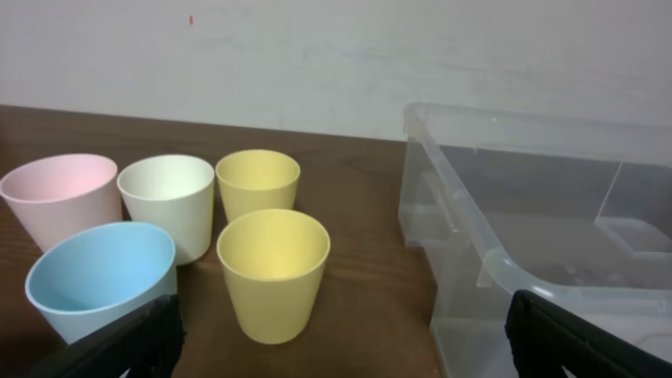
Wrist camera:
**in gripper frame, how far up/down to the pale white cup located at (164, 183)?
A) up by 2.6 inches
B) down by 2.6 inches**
B) down by 2.6 inches

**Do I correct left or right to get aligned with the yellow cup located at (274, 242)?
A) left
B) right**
A) left

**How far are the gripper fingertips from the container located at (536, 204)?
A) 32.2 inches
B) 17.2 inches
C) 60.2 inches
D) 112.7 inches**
B) 17.2 inches

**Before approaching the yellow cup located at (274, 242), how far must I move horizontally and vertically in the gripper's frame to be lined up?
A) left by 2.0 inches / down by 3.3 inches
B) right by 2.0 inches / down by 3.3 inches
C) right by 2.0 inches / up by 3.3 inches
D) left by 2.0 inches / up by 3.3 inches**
A) left by 2.0 inches / down by 3.3 inches

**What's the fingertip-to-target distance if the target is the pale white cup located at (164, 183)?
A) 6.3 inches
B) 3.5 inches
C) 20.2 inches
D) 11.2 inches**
D) 11.2 inches

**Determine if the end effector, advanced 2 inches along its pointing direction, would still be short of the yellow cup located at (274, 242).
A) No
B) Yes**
B) Yes

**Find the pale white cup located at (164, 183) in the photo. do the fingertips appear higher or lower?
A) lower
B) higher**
A) lower

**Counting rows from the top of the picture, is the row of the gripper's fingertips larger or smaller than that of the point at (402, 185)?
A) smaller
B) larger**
B) larger

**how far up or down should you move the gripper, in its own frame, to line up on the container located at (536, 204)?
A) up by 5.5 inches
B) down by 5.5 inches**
B) down by 5.5 inches

